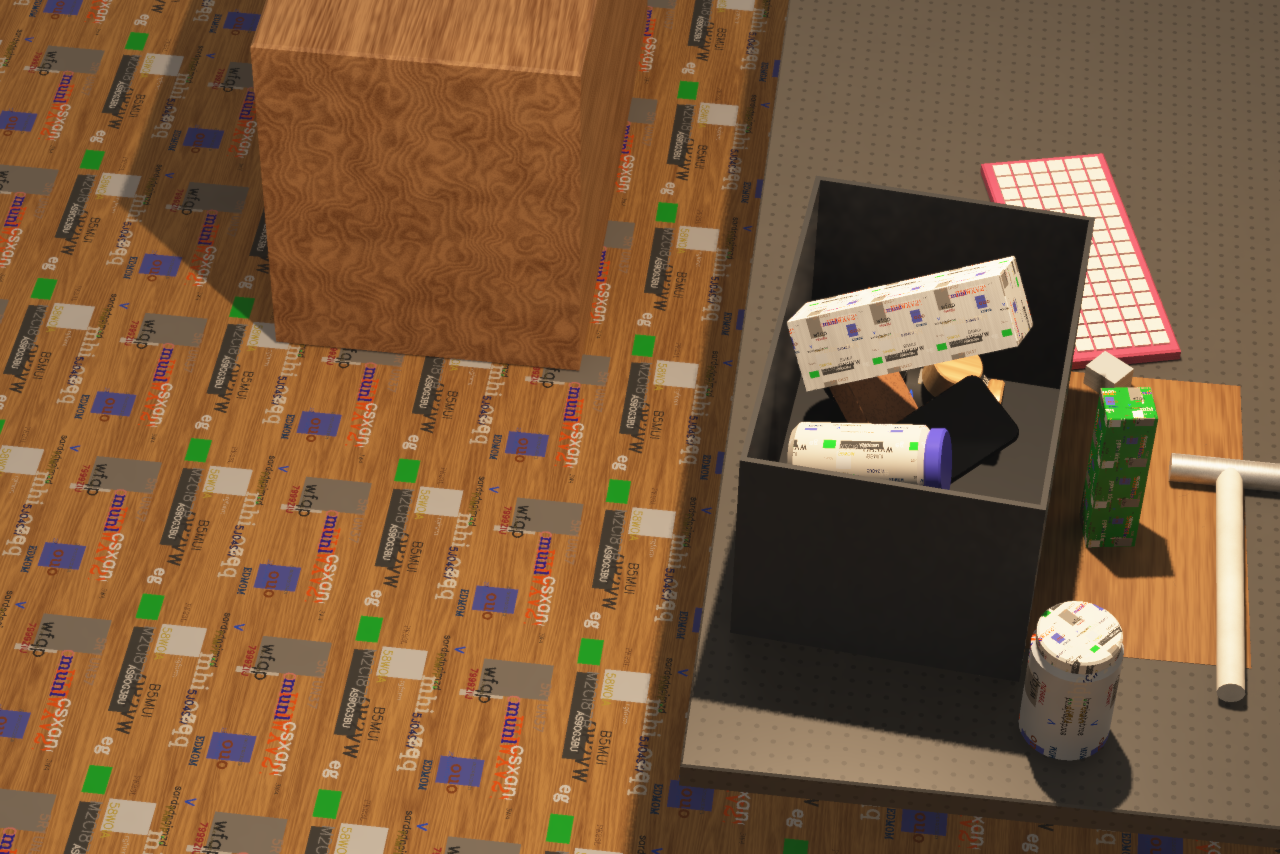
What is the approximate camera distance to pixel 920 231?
2972 millimetres

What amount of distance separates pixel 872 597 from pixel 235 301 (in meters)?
1.683

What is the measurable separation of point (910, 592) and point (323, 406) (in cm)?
150.8

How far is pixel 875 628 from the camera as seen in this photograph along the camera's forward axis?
280.5cm

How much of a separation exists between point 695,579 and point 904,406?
104.5 centimetres

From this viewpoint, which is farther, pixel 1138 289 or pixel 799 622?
pixel 1138 289

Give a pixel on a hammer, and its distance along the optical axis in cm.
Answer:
[1228,552], 289.5 cm

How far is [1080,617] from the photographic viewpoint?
2697 mm

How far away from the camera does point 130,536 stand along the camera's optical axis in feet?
12.956

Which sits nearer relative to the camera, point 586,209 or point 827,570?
point 827,570

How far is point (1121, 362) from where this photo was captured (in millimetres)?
3071

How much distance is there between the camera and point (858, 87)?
11.159 ft

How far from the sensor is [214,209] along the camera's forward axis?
438.6cm

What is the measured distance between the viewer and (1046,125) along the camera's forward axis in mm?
3361

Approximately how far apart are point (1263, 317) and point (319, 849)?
123.1cm

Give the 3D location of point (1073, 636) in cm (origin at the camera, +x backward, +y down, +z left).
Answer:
(-268.2, 17.6, -36.5)

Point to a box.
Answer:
(910, 324)

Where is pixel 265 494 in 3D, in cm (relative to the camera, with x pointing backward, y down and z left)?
(-400.4, 8.5, 47.0)
